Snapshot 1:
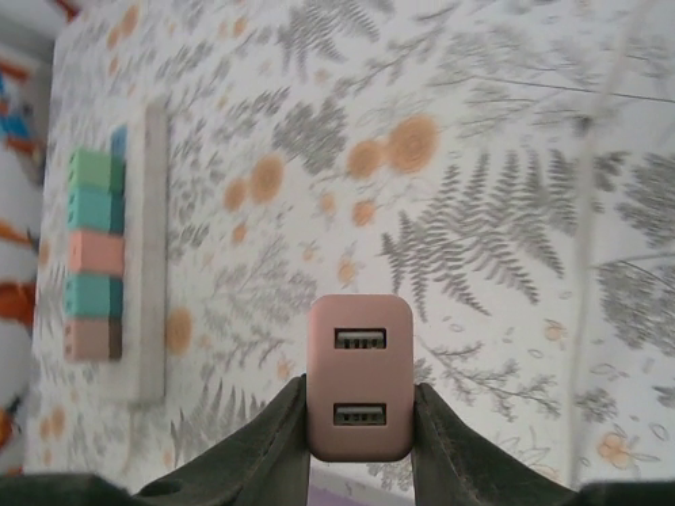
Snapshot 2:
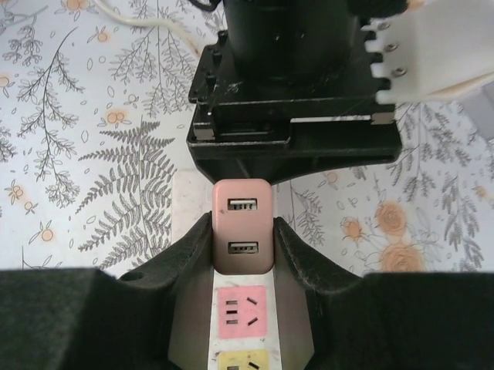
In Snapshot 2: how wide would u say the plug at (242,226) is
2.5 cm
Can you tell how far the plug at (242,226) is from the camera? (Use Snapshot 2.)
12.5 cm
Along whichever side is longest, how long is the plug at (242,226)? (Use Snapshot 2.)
3.9 cm
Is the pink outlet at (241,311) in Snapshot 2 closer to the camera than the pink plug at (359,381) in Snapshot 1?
no
